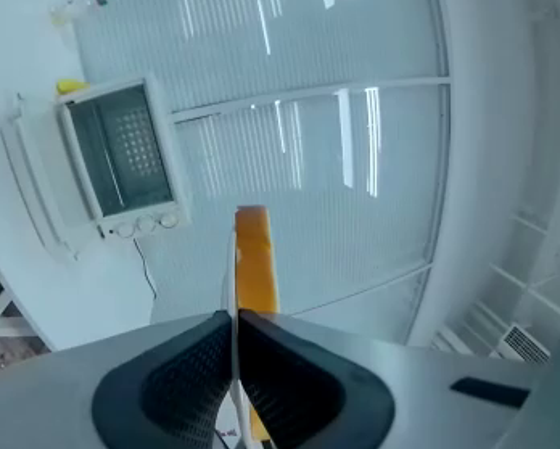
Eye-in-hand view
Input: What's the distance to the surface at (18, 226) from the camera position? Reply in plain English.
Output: The camera is 11.0 in from the surface at (18, 226).
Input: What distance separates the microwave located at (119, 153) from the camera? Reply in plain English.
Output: About 27.5 in from the camera.
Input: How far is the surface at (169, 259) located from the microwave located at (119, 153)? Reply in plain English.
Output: It's about 19.8 in.
